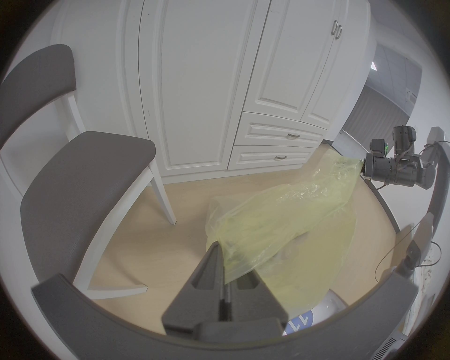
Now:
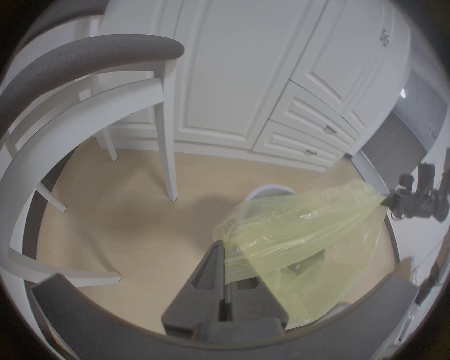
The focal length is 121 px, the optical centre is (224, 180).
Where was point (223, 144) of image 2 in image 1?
[202, 171]
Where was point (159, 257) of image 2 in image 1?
[171, 266]
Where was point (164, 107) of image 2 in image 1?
[154, 178]
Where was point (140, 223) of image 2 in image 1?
[153, 245]
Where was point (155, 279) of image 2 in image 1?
[172, 283]
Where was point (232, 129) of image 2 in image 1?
[207, 159]
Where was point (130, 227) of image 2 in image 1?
[146, 250]
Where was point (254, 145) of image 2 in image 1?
[228, 166]
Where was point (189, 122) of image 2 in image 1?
[171, 162]
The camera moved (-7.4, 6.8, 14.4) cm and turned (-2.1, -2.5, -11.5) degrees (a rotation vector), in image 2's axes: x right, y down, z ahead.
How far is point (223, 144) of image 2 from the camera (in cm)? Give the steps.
Match in image 1: (202, 171)
Lens distortion: small
Without the rotation = (202, 171) rotated by (2.1, 2.5, 11.5) degrees = (210, 163)
Disparity in y = 163 - 144 = 19 px
Pixels from centre = 163 - 180 = -17 px
Depth = (focal length * move down - pixels from centre * move ahead) / disparity = (121 * 6.8 - (-17) * 14.4) / 19 = (822.8 - (-244.8)) / 19 = 1067.6 / 19 = 56.2 cm
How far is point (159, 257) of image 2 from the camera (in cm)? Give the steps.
Match in image 1: (171, 266)
Lens distortion: too large to triangulate
Depth by eye ≈ 30.3 cm
